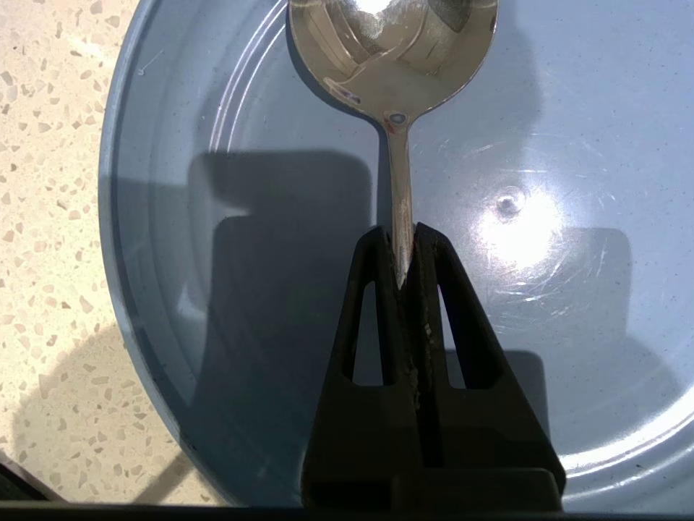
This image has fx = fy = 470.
Do you have the round light-blue plate in sight? True or false? -> True.
Distance of the surface at (666, 357) from the lens (cm)? A rough figure will do. Write numbers in words. -> Thirteen centimetres.
